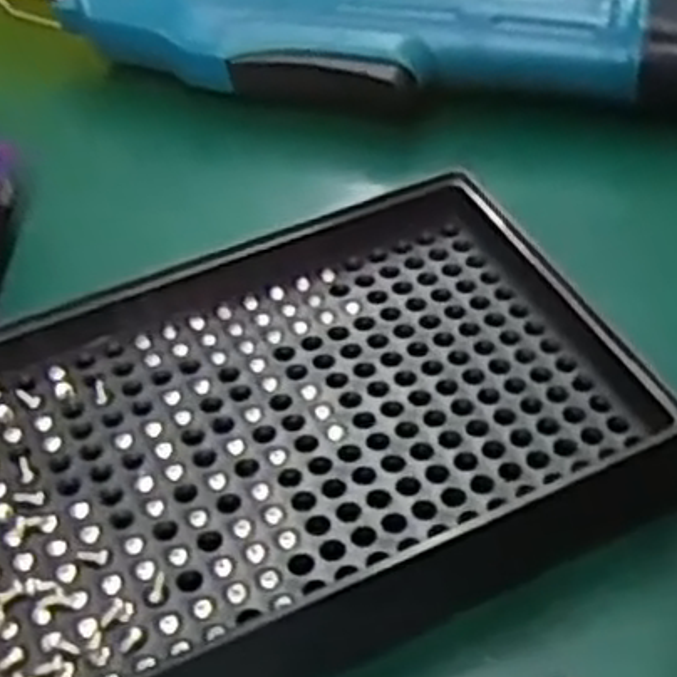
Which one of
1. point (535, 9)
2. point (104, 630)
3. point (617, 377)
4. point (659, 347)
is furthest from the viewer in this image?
point (535, 9)

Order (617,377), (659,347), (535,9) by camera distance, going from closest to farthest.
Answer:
(617,377)
(659,347)
(535,9)

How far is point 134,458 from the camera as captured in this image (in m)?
0.231

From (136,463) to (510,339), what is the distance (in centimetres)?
7.9

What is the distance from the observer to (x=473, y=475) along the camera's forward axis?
22.1 centimetres

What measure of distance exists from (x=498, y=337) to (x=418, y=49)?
0.325 ft

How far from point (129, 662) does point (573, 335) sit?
0.108 metres

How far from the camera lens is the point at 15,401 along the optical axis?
0.796ft

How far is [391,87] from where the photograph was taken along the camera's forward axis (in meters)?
0.315

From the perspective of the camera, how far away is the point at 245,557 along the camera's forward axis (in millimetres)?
213

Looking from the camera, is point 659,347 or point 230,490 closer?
point 230,490

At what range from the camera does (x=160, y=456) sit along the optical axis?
0.231 m

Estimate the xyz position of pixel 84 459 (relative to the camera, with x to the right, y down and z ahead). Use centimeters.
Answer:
(-4.8, 2.3, 23.1)

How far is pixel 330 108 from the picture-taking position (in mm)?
333

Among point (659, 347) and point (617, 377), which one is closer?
point (617, 377)

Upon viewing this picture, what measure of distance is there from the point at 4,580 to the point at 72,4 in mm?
186

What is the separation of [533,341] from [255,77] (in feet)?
0.405

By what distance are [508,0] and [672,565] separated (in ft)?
0.516

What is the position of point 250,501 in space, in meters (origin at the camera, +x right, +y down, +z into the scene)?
(-0.016, 0.030, 0.221)

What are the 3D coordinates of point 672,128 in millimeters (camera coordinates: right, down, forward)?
(89, -56, 316)

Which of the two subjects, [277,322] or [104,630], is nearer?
[104,630]

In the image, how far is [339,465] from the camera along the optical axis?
22.5cm

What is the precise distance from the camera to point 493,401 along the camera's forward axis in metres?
0.234
